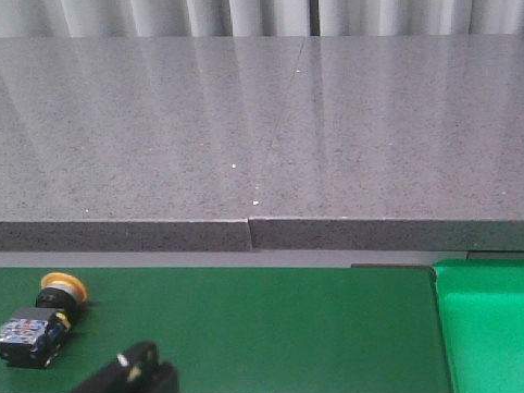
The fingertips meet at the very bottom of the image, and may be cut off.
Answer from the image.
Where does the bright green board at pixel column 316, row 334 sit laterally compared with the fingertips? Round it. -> Estimate: 0.02 meters left.
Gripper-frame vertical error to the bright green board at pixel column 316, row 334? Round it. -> The gripper should go 0.16 meters down.
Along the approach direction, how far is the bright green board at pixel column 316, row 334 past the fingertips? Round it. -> Close to 0.28 meters.
